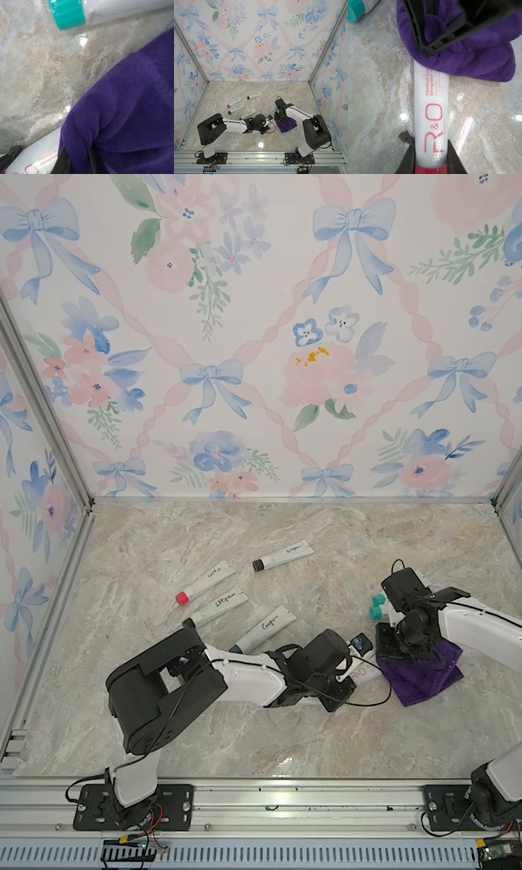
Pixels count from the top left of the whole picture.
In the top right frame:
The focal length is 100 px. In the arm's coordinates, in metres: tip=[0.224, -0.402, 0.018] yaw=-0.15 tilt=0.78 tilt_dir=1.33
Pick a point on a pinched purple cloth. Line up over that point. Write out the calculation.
Pinched purple cloth: at (474, 60)
Going straight down, the gripper lands at: (431, 142)
Gap right in the picture ≈ 0.048 m
Gap up in the picture ≈ 0.079 m
Picture right, in the arm's axes = (cos(yaw), sin(yaw)) = (cos(-0.15), sin(-0.15)) = (0.989, -0.149)
Picture up, in the arm's axes = (-sin(yaw), cos(yaw)) = (0.149, 0.989)
Move = gap right × picture right + gap up × picture up = 0.048 × (0.989, -0.149) + 0.079 × (0.149, 0.989) = (0.059, 0.071) m
New position = tip + move = (0.224, -0.402) + (0.059, 0.071) = (0.283, -0.331) m
Distance to move = √(0.059² + 0.071²) = 0.092 m
Already lined up (within 0.02 m)? 0.092 ≥ 0.02, so no
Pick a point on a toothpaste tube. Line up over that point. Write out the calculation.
Toothpaste tube: at (431, 97)
Going straight down, the gripper lands at: (431, 142)
Gap right in the picture ≈ -0.002 m
Gap up in the picture ≈ 0.037 m
Picture right, in the arm's axes = (cos(yaw), sin(yaw)) = (cos(-0.15), sin(-0.15)) = (0.989, -0.149)
Picture up, in the arm's axes = (-sin(yaw), cos(yaw)) = (0.149, 0.989)
Move = gap right × picture right + gap up × picture up = -0.002 × (0.989, -0.149) + 0.037 × (0.149, 0.989) = (0.004, 0.037) m
New position = tip + move = (0.224, -0.402) + (0.004, 0.037) = (0.228, -0.365) m
Distance to move = √(0.004² + 0.037²) = 0.037 m
Already lined up (within 0.02 m)? 0.037 ≥ 0.02, so no
